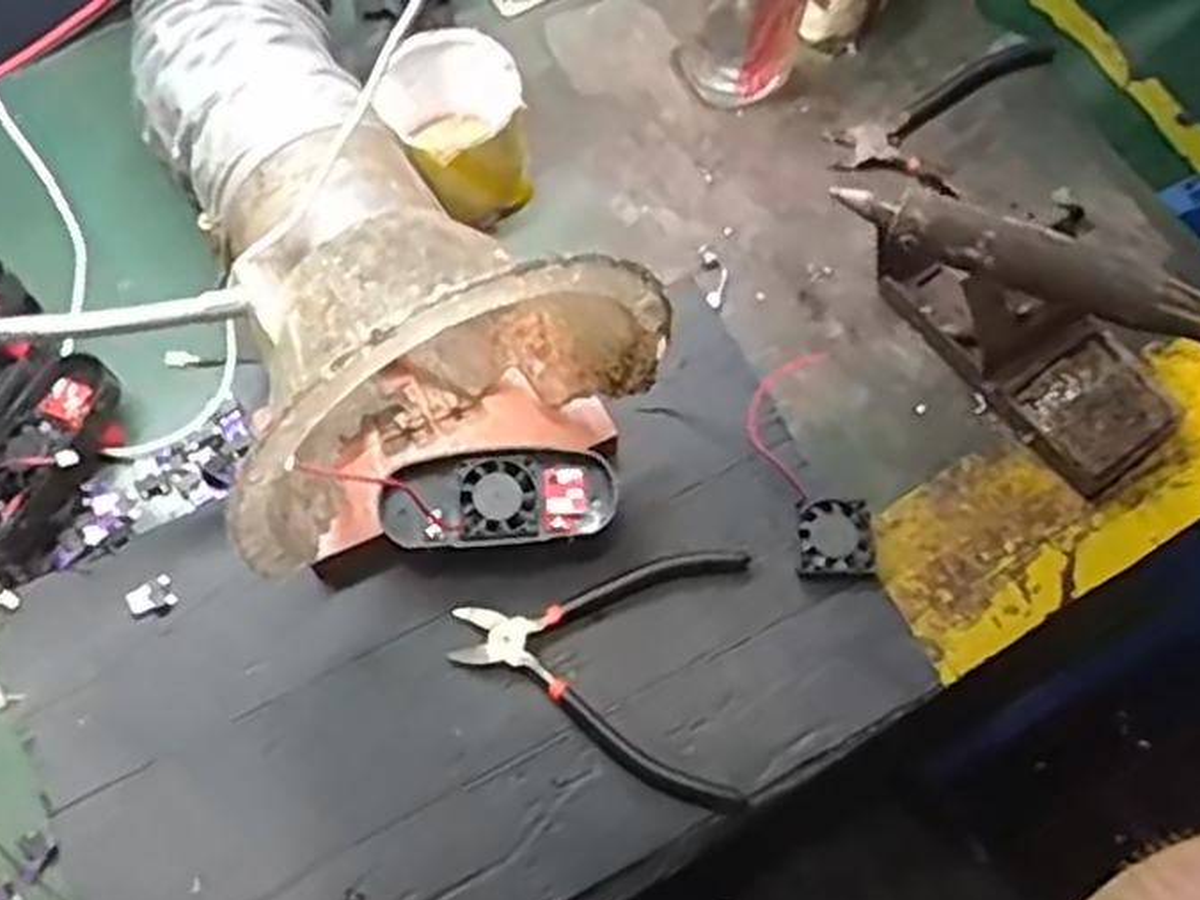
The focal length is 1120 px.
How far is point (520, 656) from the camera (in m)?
0.548
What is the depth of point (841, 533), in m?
0.574
